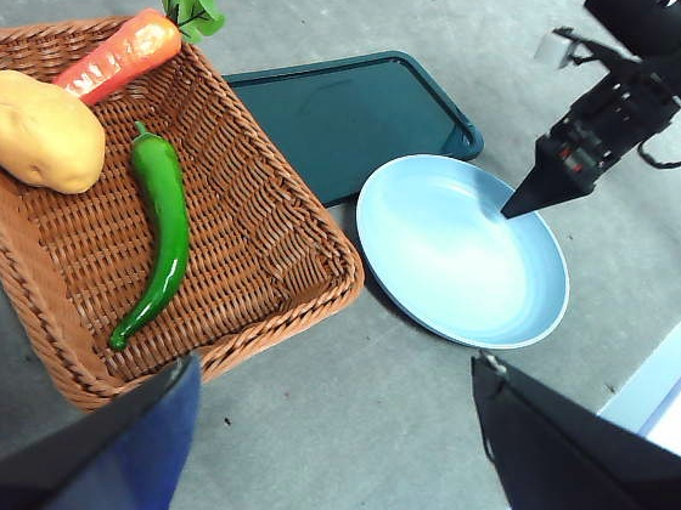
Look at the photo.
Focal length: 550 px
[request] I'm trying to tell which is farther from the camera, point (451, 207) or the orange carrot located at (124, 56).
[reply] Point (451, 207).
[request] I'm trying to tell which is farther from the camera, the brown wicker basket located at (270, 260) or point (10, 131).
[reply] The brown wicker basket located at (270, 260).
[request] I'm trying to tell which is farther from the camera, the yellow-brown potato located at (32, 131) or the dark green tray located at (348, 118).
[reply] The dark green tray.
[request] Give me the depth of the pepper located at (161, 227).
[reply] 37.4 centimeters.
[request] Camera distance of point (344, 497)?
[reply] 34.7 centimeters.
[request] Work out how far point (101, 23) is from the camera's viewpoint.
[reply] 42.9 centimeters.
